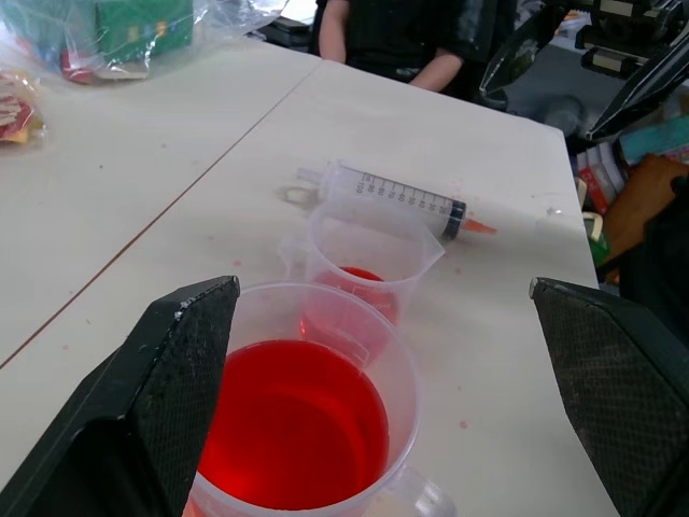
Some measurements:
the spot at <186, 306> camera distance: 7 cm
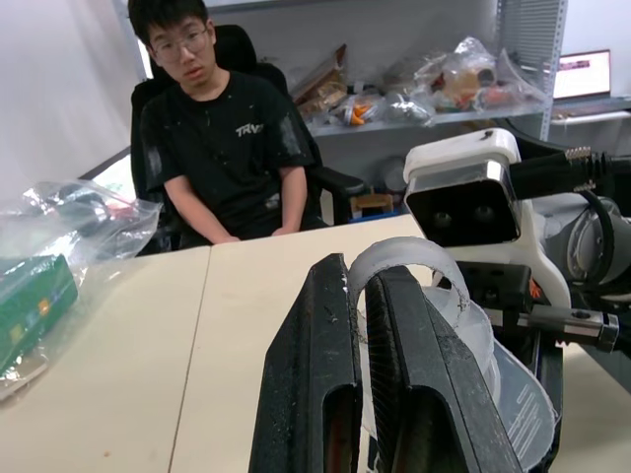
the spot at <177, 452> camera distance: 30 cm
